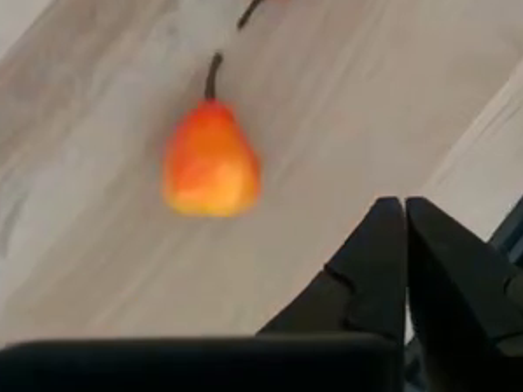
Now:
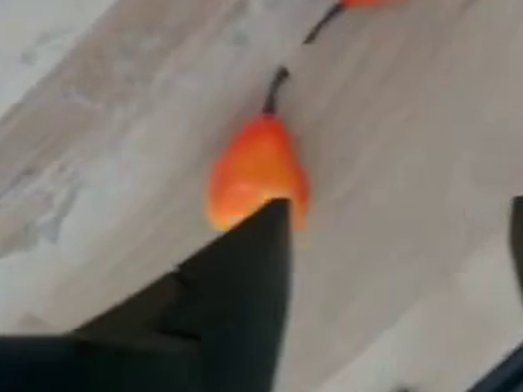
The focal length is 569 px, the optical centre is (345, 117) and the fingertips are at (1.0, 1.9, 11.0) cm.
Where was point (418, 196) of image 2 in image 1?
[352, 160]
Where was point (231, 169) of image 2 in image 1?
[185, 152]
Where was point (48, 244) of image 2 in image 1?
out of view
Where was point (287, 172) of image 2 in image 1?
[238, 148]
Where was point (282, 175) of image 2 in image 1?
[234, 152]
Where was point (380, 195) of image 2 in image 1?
[318, 163]
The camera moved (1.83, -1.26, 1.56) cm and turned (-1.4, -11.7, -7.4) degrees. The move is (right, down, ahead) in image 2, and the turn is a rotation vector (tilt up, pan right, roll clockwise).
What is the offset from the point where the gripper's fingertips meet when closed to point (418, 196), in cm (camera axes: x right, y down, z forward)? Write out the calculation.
In image 1: (352, 160)
Lens distortion: small
With the camera's turn undone = (352, 160) rotated by (1.4, 11.7, 7.4) degrees = (465, 155)
Parallax in x = 465 - 418 = 47 px
Pixels from centre = 465 - 345 = 120 px
Depth = (focal length * move right - pixels from centre * move ahead) / parallax = (569 * 1.83 - 120 * 1.56) / 47 = (1041.27 - 187.2) / 47 = 854.07 / 47 = 18.2 cm
Right of the camera = (x - centre x) * depth / focal length = (418 - 345) * 18.2 / 569 = 2.3 cm
Down from the camera = (y - centre y) * depth / focal length = (196 - 117) * 18.2 / 569 = 2.5 cm
Offset = (right, down, depth) - fingertips = (2.3, 2.5, 18.2) - (1.0, 1.9, 11.0) = (1.3, 0.6, 7.2) cm
Between the fingers? no
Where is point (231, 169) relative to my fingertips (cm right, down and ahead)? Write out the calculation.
In image 1: (185, 152)
Lens distortion: small
With the camera's turn undone = (185, 152) rotated by (1.4, 11.7, 7.4) degrees = (303, 124)
Parallax in x = 303 - 231 = 72 px
Pixels from centre = 303 - 345 = -42 px
Depth = (focal length * move right - pixels from centre * move ahead) / parallax = (569 * 1.83 - (-42) * 1.56) / 72 = (1041.27 - (-65.52)) / 72 = 1106.79 / 72 = 15.4 cm
Right of the camera = (x - centre x) * depth / focal length = (231 - 345) * 15.4 / 569 = -3.1 cm
Down from the camera = (y - centre y) * depth / focal length = (169 - 117) * 15.4 / 569 = 1.4 cm
Offset = (right, down, depth) - fingertips = (-3.1, 1.4, 15.4) - (1.0, 1.9, 11.0) = (-4.1, -0.5, 4.4) cm
Between the fingers? no
